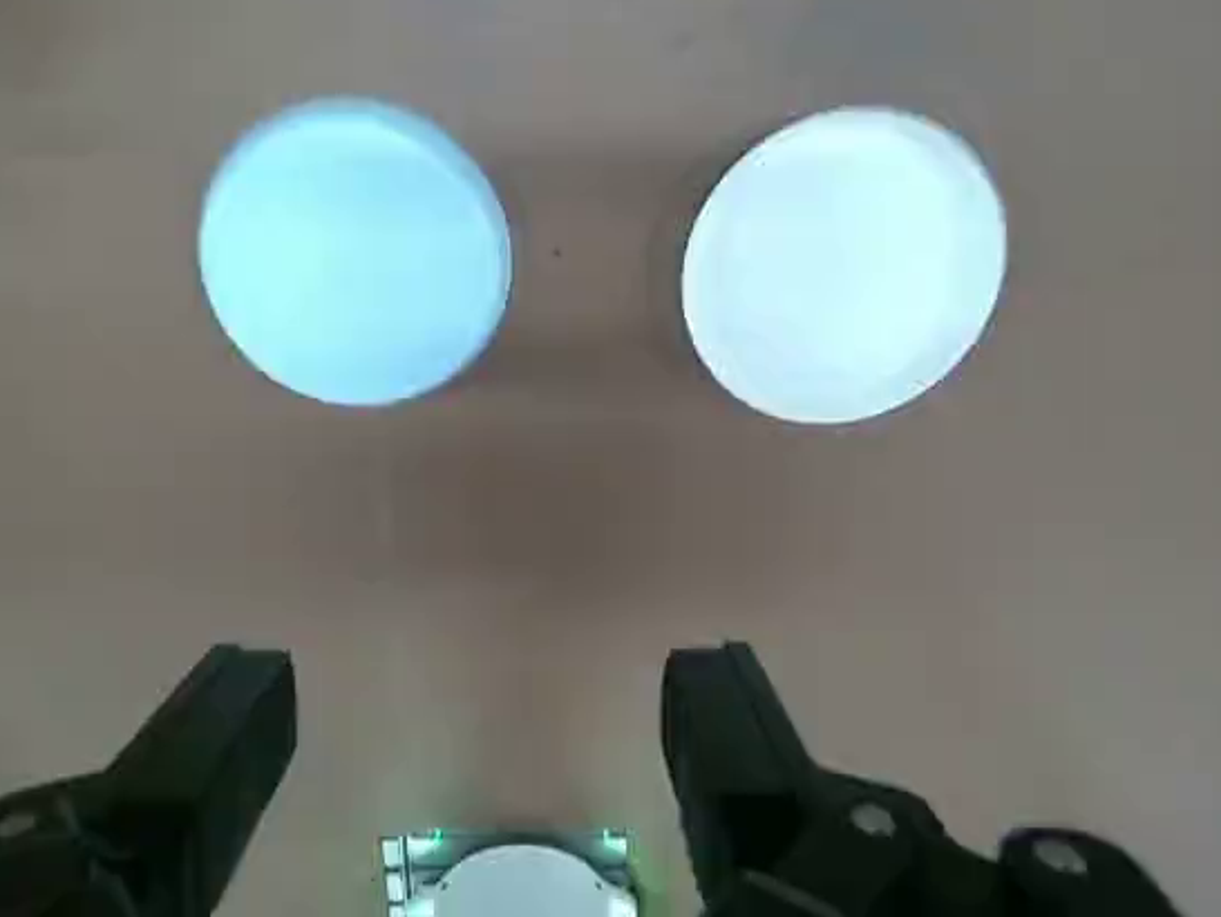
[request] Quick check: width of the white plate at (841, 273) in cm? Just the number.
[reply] 18
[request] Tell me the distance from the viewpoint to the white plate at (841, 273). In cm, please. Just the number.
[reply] 49
